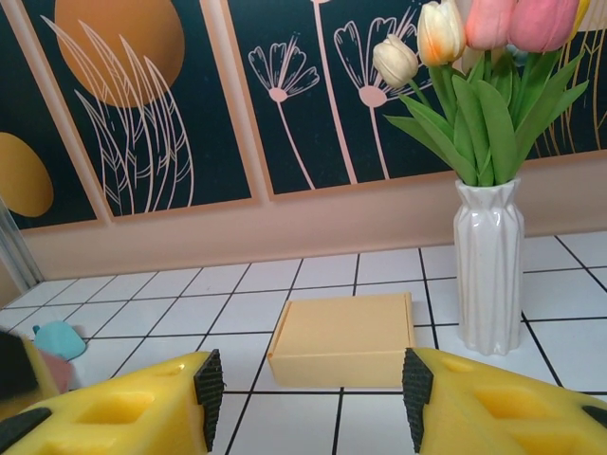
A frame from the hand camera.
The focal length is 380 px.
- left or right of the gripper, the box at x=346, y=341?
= right
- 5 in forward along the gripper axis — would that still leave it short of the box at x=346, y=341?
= yes
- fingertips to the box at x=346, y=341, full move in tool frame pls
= right by 1.6 in, down by 7.9 in and forward by 9.0 in
